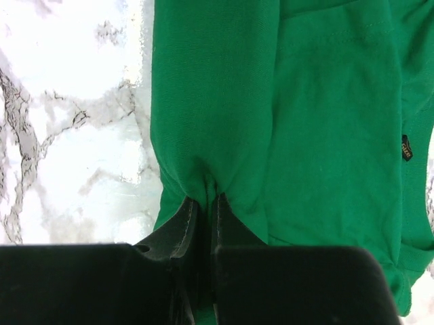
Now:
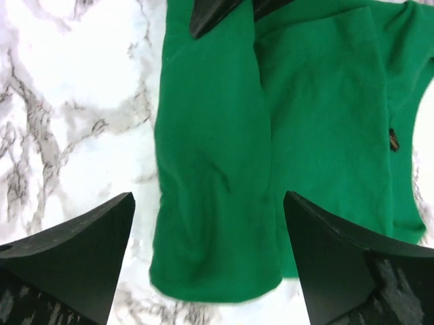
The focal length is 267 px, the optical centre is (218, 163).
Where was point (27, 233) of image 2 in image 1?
[4, 228]
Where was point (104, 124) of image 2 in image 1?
[85, 116]
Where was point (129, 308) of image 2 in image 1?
hidden
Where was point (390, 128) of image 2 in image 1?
[404, 134]
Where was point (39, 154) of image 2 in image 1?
[17, 145]
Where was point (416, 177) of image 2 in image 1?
[429, 188]
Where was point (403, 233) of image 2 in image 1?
[411, 251]
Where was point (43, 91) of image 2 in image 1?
[22, 77]
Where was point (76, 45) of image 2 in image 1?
[56, 29]
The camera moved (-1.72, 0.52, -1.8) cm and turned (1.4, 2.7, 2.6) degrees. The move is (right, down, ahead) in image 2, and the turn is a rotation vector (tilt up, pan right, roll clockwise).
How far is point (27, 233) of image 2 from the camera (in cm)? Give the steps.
Match in image 1: (4, 228)
Lens distortion: small
Without the rotation = (4, 228) rotated by (-1.4, -2.7, -2.6) degrees = (-16, 248)
Disparity in x = -16 - 27 = -43 px
Pixels from centre = -16 - 218 = -234 px
Depth = (focal length * move right - pixels from centre * move ahead) / disparity = (267 * (-1.72) - (-234) * (-1.8)) / (-43) = (-459.24 - 421.2) / (-43) = -880.44 / (-43) = 20.5 cm
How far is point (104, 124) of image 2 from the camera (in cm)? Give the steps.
Match in image 1: (85, 116)
Lens distortion: small
Without the rotation = (85, 116) rotated by (-1.4, -2.7, -2.6) degrees = (68, 128)
Disparity in x = 68 - 104 = -36 px
Pixels from centre = 68 - 218 = -150 px
Depth = (focal length * move right - pixels from centre * move ahead) / disparity = (267 * (-1.72) - (-150) * (-1.8)) / (-36) = (-459.24 - 270) / (-36) = -729.24 / (-36) = 20.3 cm
